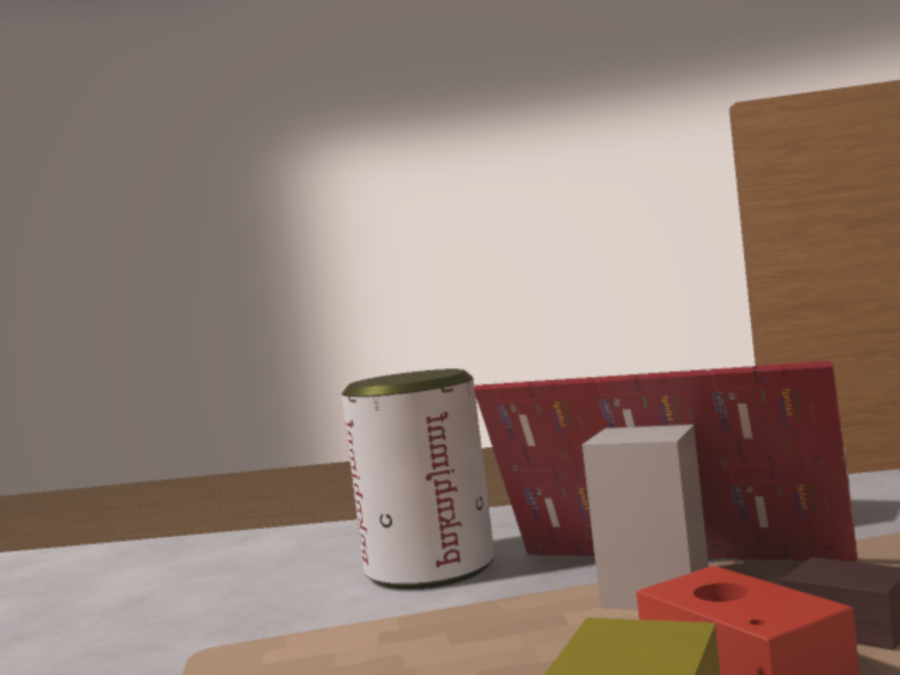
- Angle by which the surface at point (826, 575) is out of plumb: 90°
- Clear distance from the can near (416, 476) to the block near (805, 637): 14.1 cm
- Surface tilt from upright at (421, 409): 0°
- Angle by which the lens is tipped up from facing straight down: 87°
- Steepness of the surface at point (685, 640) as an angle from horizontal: 0°
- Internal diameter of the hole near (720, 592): 2.1 cm
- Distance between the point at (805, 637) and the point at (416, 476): 22.1 cm
